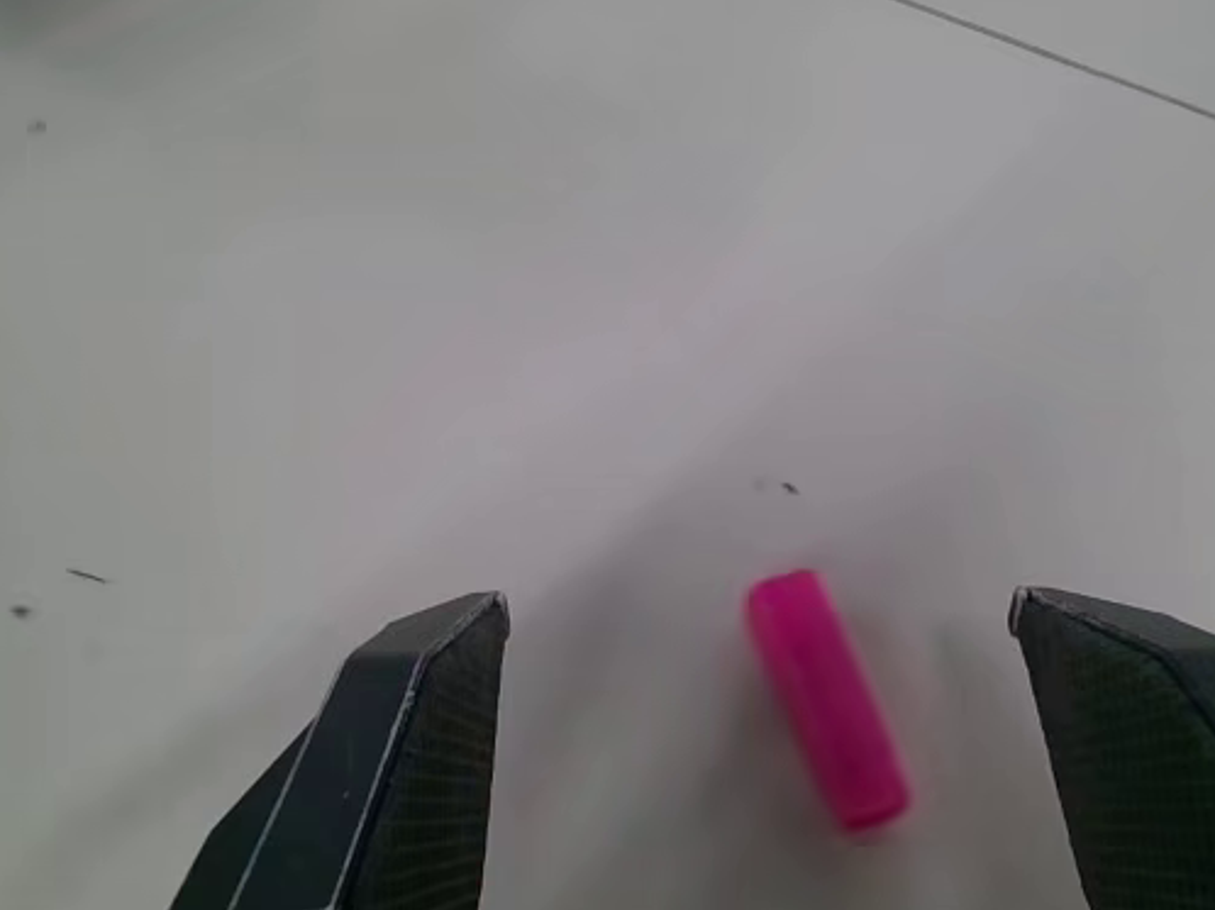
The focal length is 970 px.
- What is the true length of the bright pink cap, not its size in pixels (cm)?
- 3.1 cm
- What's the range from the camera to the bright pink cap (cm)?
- 11.4 cm
